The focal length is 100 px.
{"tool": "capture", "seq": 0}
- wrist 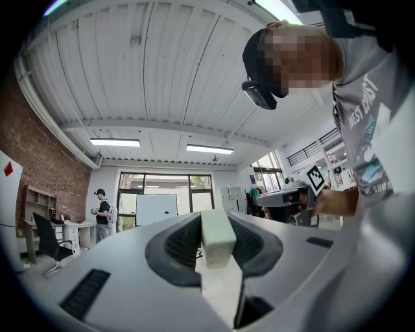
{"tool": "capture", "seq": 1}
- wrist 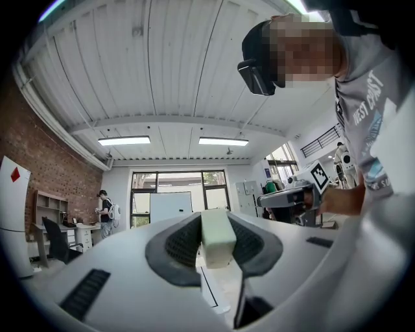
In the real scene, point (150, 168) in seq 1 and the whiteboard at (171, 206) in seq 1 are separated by 1.5 meters, point to point.
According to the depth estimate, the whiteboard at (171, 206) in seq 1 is 2.7 meters from the camera.
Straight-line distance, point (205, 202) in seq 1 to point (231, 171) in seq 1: 1.4 meters.
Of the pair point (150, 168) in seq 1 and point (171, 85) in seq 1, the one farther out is point (150, 168) in seq 1.
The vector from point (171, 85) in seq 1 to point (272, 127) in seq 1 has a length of 2.1 meters.
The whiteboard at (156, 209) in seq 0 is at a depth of 2.5 meters.
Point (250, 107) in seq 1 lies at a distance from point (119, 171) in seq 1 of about 4.2 meters.
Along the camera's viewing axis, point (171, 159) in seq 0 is 3.0 meters out.
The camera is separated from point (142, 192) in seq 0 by 3.0 meters.
